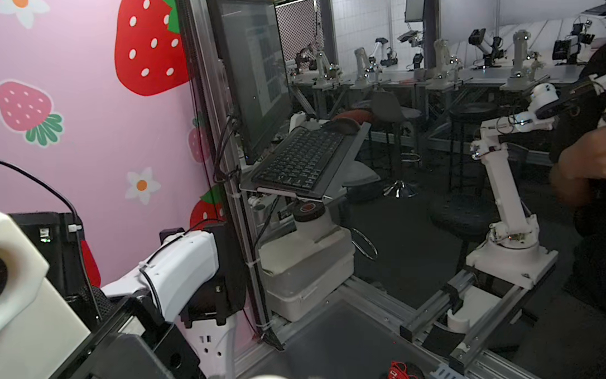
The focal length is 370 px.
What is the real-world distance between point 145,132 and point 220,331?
34.0cm

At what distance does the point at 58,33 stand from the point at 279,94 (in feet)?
1.268

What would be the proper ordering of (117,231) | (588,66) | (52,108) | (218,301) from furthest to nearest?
(588,66) → (117,231) → (52,108) → (218,301)

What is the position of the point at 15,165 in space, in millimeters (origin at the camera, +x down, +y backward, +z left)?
(-33, -511, 413)

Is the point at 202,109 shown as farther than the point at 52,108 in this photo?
Yes

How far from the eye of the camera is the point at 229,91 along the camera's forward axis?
0.676 m

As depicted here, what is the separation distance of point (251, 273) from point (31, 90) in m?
0.495

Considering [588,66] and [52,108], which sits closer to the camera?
[52,108]

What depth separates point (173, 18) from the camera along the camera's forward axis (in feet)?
2.006

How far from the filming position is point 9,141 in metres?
0.500

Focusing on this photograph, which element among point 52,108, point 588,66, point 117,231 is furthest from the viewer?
point 588,66

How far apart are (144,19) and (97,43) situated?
82mm

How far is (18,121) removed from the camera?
0.503 m

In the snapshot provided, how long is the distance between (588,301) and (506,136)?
1.317ft

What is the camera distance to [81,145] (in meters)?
0.561

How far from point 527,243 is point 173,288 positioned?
82.3 centimetres

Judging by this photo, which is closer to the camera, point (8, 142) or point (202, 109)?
point (8, 142)

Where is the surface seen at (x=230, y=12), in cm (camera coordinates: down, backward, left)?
(-24.0, -52.6, 10.7)

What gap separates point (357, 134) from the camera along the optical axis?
3.155ft

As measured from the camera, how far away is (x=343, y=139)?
922mm

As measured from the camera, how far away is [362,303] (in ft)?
3.078

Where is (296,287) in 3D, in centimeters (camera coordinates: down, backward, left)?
(21.4, -88.8, 2.0)

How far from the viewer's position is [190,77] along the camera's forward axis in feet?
2.137
